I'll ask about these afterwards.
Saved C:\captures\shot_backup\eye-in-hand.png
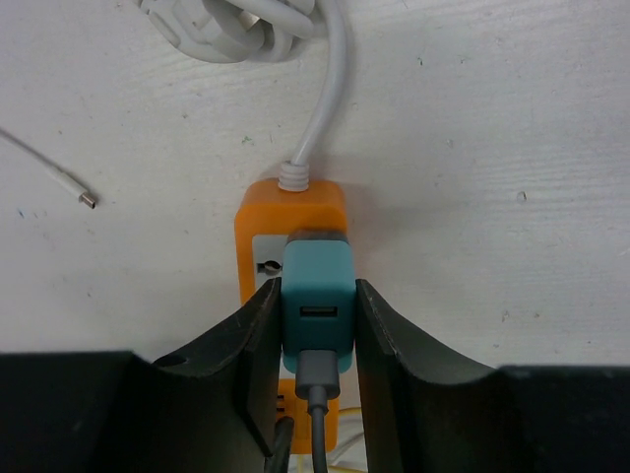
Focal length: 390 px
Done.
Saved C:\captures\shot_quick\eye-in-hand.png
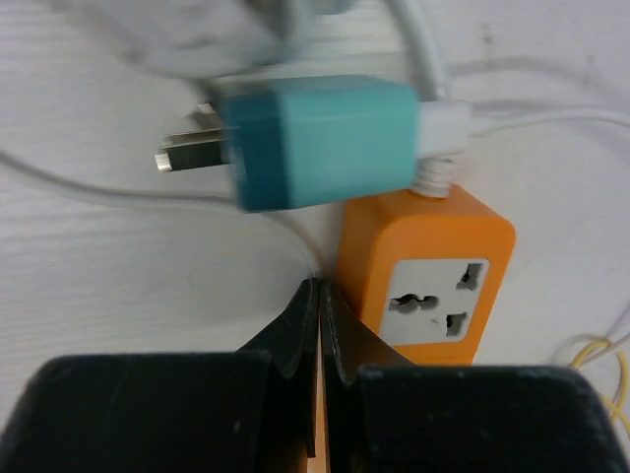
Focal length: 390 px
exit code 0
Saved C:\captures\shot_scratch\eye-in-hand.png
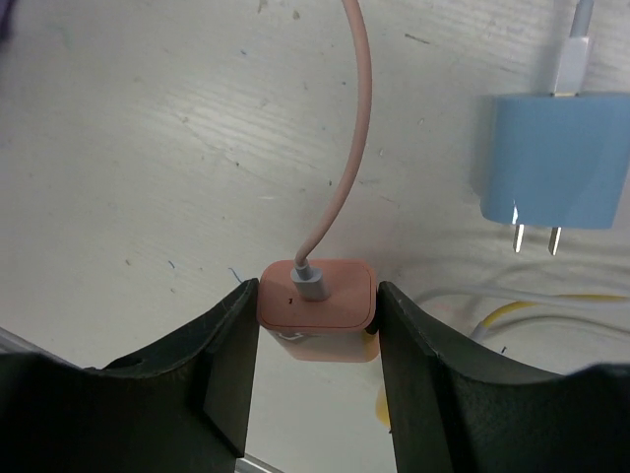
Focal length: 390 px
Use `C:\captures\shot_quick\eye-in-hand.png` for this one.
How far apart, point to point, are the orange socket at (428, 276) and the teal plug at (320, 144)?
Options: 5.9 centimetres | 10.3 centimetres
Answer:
5.9 centimetres
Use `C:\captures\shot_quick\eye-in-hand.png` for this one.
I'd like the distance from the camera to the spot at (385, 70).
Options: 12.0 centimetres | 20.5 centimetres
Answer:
12.0 centimetres
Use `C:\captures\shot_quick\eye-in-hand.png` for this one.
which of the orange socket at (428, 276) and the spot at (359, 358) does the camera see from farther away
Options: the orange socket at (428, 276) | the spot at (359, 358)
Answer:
the orange socket at (428, 276)
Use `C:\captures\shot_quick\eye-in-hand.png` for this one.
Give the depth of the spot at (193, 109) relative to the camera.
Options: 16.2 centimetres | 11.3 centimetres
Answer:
11.3 centimetres
